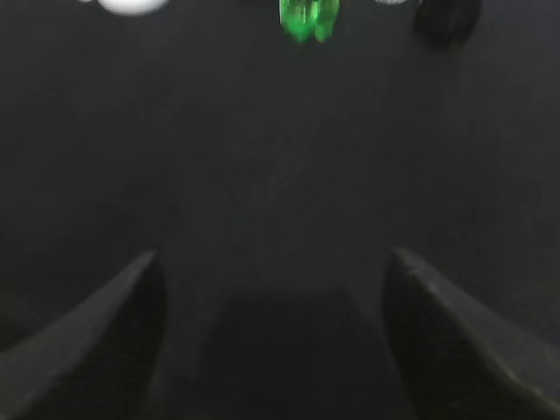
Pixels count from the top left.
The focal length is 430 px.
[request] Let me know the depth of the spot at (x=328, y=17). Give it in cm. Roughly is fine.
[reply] 41 centimeters, roughly.
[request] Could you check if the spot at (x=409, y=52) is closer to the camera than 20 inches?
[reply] yes
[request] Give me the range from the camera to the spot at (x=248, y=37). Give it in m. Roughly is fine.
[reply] Looks like 0.40 meters.
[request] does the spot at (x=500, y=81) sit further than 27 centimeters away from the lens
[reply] yes
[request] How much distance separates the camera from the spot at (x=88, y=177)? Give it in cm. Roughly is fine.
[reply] Roughly 33 centimeters.
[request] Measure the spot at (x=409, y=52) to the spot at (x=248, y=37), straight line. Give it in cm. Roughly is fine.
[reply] 15 centimeters or so.
